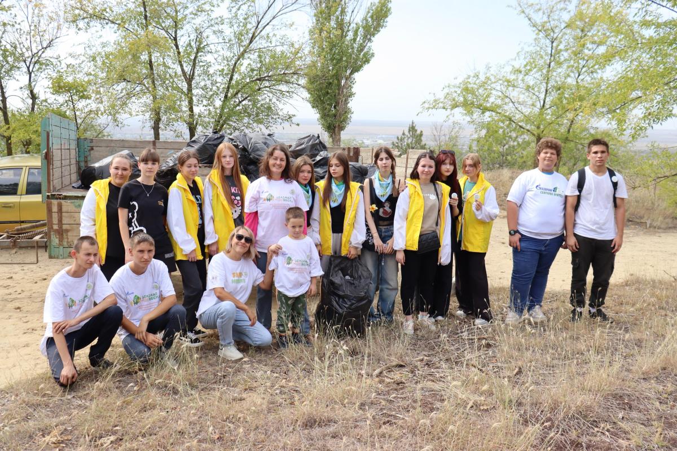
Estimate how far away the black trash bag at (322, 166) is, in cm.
628.5
